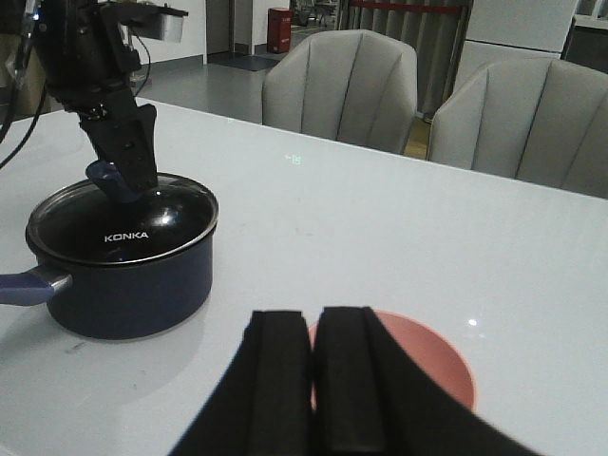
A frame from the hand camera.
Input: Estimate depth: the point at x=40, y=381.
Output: 38.6 centimetres
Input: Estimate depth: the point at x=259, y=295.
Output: 50.9 centimetres
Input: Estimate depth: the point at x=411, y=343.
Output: 39.7 centimetres
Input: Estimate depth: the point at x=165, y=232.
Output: 42.5 centimetres
